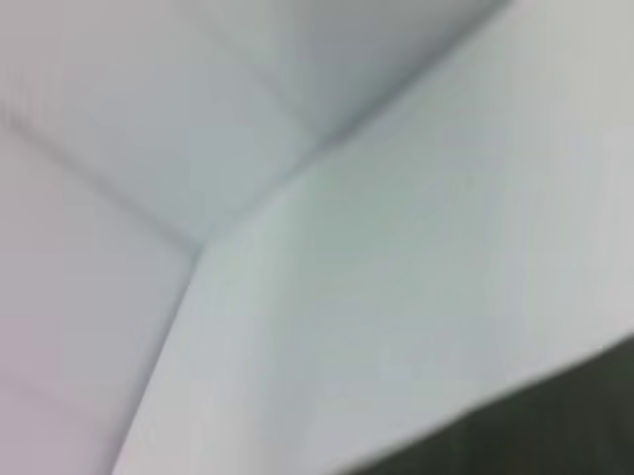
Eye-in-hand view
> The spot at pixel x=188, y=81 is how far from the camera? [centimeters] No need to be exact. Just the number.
96
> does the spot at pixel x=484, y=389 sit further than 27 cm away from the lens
Yes.
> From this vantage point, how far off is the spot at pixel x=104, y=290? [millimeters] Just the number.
1052
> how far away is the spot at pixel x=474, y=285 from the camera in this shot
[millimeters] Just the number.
532
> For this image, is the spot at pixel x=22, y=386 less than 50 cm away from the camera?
No.
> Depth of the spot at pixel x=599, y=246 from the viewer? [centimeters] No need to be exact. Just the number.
45
